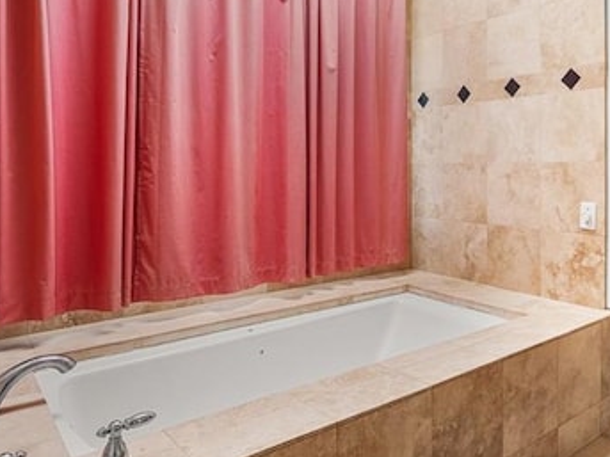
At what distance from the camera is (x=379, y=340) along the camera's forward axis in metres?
2.37

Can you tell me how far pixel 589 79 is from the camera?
1825 millimetres

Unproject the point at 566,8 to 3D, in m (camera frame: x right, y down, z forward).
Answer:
(1.08, -0.91, 1.87)

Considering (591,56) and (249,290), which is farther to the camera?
(249,290)

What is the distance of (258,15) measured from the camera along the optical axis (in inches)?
80.9

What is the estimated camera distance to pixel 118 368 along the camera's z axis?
1.79 metres

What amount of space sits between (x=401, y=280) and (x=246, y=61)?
4.28 ft

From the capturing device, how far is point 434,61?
256cm

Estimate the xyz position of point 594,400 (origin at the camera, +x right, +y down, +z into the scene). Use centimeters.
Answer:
(106, 64, 178)

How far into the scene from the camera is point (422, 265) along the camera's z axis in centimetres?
278

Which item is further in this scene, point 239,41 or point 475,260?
point 475,260

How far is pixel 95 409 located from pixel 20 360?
0.27 m

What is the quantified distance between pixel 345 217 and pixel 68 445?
4.74 ft

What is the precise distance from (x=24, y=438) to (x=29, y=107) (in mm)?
961

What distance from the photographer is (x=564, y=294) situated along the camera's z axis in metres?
2.01

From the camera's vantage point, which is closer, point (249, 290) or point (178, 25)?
point (178, 25)

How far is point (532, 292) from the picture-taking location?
2.15 meters

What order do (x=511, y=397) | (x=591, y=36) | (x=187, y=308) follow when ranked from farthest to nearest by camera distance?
1. (x=187, y=308)
2. (x=591, y=36)
3. (x=511, y=397)

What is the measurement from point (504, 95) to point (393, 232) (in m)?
0.89

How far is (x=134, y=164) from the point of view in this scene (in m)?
1.91

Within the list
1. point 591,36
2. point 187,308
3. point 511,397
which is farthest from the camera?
point 187,308

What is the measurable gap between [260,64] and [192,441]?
1447 mm

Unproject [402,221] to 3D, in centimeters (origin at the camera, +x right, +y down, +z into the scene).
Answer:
(52, -4, 264)
